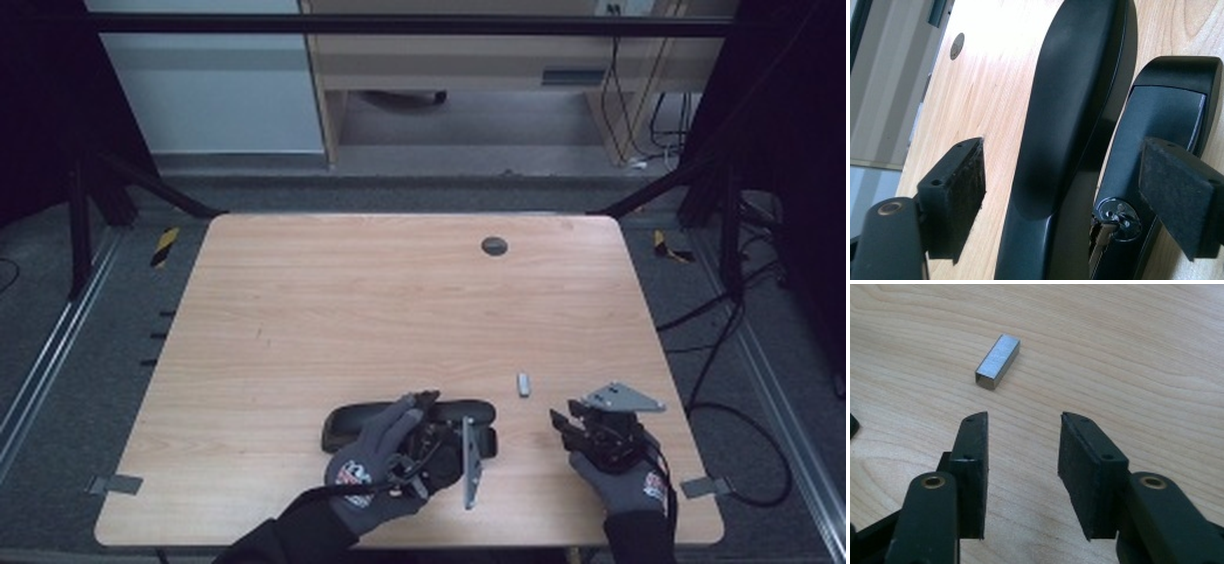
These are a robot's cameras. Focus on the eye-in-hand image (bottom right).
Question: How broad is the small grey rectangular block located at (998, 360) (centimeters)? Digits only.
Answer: 1.5

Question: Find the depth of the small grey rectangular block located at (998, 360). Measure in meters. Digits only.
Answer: 0.167

